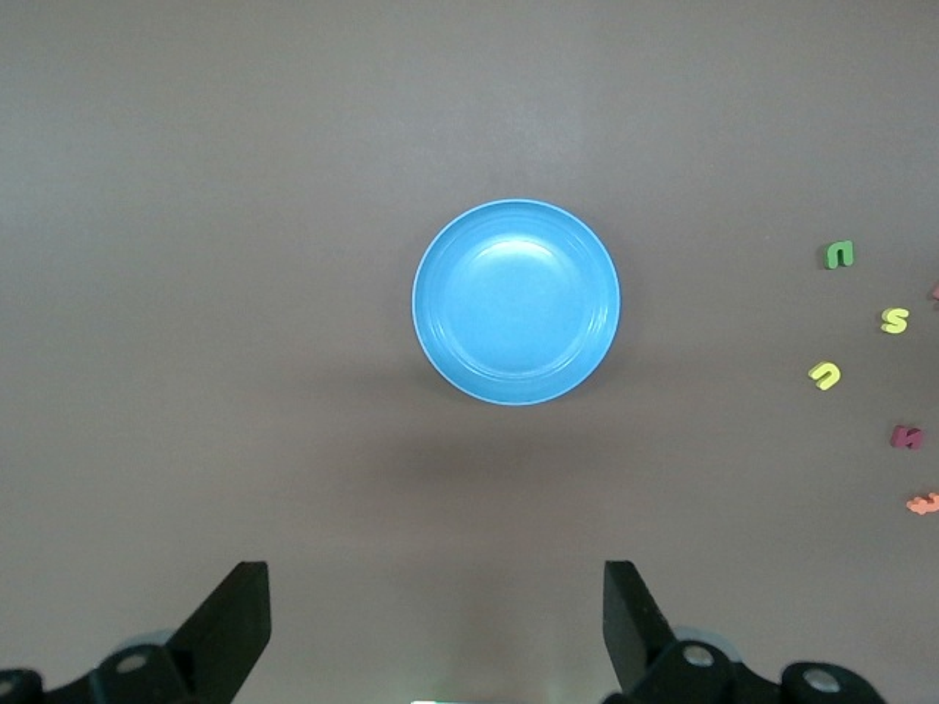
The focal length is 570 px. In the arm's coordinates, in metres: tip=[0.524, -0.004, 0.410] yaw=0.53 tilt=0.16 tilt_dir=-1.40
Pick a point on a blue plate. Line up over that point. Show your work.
Blue plate: at (517, 286)
Spot straight below the gripper: (487, 321)
Offset right in the image ≈ 0.030 m
Offset up in the image ≈ 0.033 m
Image right, in the arm's axes = (cos(yaw), sin(yaw)) = (cos(0.53), sin(0.53)) = (0.863, 0.506)
Image up, in the arm's axes = (-sin(yaw), cos(yaw)) = (-0.506, 0.863)
Move = offset right · image right + offset up · image up = 0.030 · (0.863, 0.506) + 0.033 · (-0.506, 0.863) = (0.009, 0.044) m
New position = tip + move = (0.524, -0.004) + (0.009, 0.044) = (0.533, 0.040) m
Length of the move = √(0.009² + 0.044²) = 0.045 m
Lined up before moving (within 0.02 m)? 0.045 ≥ 0.02, so no
